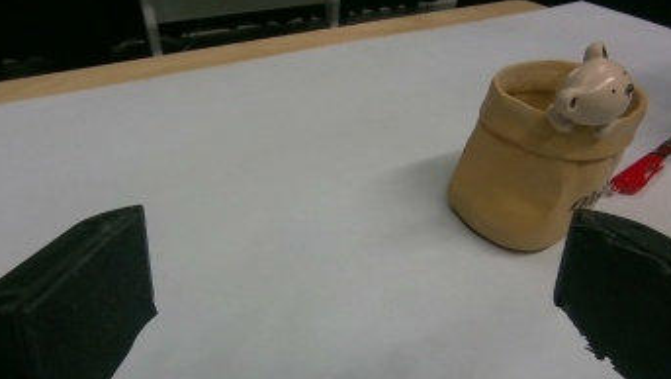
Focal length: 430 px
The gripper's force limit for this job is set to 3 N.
(1) Checking: how far is the cup at x=533, y=157 from my camera right now? I need it in centimetres. No need to be exact.
Solution: 20
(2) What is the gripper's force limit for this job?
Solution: 3 N
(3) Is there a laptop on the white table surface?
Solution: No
(4) Between the spot at x=658, y=157 and the cup at x=533, y=157, what's the distance? I need it in centimetres. No need to be exact.
Solution: 16
(5) What's the distance from my viewpoint to point x=398, y=340? I need it in centimetres. No need to be exact.
Solution: 19
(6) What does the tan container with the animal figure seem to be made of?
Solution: Ceramic, by the look of it
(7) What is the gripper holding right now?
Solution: Nothing
